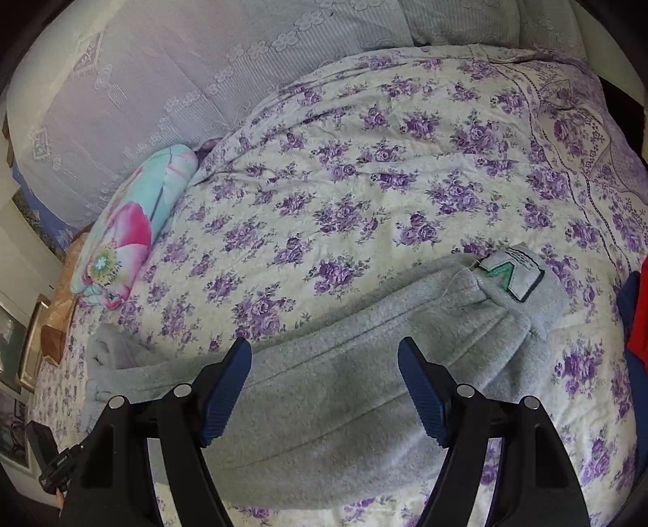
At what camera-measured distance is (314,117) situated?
0.361 m

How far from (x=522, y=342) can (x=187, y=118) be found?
0.724 meters

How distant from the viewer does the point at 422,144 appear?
30.5 centimetres

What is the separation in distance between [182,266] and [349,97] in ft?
1.300

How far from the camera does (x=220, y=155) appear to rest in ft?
1.501

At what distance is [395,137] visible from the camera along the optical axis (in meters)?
0.320

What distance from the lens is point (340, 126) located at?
0.351 meters

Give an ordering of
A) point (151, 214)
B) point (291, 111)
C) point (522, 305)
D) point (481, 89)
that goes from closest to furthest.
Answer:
point (522, 305) → point (481, 89) → point (291, 111) → point (151, 214)

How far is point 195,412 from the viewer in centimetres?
6.5

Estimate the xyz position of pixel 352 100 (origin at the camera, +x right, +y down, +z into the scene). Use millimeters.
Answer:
(43, -281, 327)

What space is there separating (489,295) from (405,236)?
0.123 meters

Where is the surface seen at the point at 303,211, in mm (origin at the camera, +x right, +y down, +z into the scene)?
(-31, -92, 348)

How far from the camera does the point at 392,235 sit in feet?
0.877

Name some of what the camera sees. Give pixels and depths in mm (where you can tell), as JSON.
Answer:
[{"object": "grey pants", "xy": [324, 405]}, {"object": "sewn-in label", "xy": [512, 276], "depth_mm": 153}]

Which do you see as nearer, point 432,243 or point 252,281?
point 432,243

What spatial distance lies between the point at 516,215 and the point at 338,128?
293 millimetres

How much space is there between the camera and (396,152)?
32.1 centimetres

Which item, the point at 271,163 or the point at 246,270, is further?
the point at 271,163
